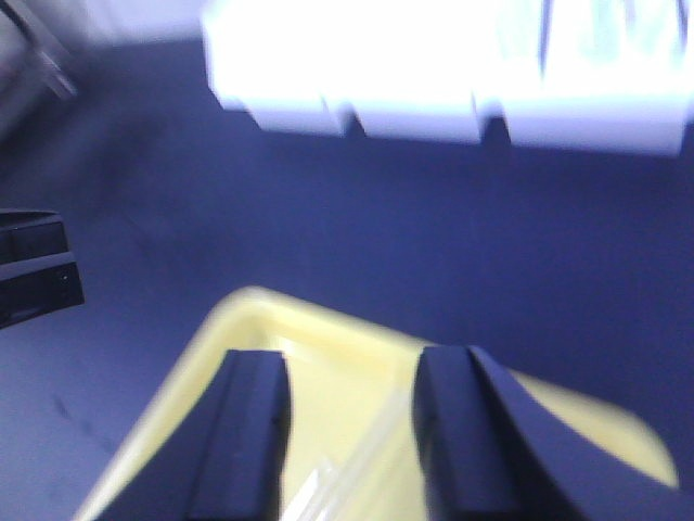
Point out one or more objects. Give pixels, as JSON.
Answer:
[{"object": "clear tube", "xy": [348, 467]}]

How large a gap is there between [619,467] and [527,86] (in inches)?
14.53

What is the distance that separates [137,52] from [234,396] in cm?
95.8

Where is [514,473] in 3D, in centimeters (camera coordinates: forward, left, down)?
(8.0, -2.5, 3.4)

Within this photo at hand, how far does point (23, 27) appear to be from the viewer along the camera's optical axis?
898 mm

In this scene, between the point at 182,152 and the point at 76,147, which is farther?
the point at 76,147

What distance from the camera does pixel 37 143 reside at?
865mm

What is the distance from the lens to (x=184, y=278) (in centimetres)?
52.3

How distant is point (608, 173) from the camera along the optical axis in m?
0.391

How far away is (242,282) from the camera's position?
0.486 meters

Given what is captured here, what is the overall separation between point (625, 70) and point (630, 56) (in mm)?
108

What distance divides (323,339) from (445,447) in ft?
0.988

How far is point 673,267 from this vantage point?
1.090 feet

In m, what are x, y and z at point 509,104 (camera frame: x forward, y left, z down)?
(0.446, -0.135, -0.114)

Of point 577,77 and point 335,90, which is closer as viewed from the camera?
point 577,77

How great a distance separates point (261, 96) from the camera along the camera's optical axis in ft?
1.992

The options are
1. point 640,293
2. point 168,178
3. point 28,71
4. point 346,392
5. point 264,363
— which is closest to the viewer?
point 264,363

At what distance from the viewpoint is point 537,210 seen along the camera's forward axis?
399 mm
